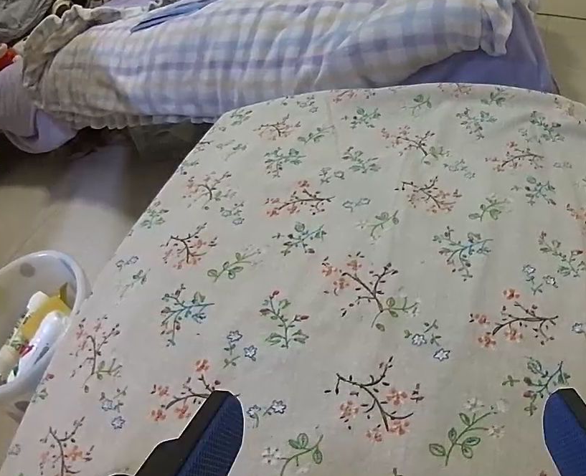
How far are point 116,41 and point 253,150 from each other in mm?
586

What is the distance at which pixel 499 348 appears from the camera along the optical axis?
0.244 meters

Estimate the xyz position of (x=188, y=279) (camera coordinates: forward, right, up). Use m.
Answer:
(0.348, -0.085, -0.032)

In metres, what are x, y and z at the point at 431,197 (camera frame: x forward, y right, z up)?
(0.369, 0.118, 0.036)

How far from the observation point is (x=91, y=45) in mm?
876

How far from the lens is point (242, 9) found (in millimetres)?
681

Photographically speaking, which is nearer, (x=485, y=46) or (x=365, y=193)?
(x=365, y=193)

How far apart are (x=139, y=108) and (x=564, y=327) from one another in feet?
2.653

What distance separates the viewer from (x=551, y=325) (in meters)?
0.248

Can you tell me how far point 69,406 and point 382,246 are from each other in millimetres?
266

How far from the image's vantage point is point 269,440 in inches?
9.19

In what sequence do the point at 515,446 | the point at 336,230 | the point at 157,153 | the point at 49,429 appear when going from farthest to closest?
the point at 157,153, the point at 336,230, the point at 49,429, the point at 515,446

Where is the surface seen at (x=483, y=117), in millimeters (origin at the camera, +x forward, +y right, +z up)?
(442, 202, 138)

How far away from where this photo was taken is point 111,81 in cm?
83.7

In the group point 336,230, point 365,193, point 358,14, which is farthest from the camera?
point 358,14

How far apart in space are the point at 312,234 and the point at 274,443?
17.7 cm

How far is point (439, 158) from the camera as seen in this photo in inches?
16.18

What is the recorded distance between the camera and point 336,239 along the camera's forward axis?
0.350m

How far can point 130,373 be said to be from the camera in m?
0.289

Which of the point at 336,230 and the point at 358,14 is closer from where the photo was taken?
the point at 336,230

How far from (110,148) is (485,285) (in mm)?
1341

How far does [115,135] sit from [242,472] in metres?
1.319

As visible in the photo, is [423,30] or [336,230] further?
[423,30]
